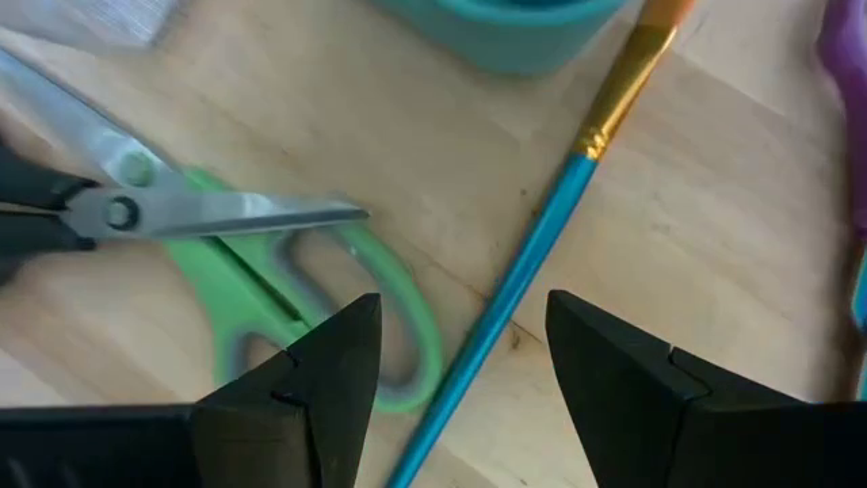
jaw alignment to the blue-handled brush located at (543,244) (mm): right 22 / up 10
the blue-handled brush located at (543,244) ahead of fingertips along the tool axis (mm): 22
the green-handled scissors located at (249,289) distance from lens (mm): 136
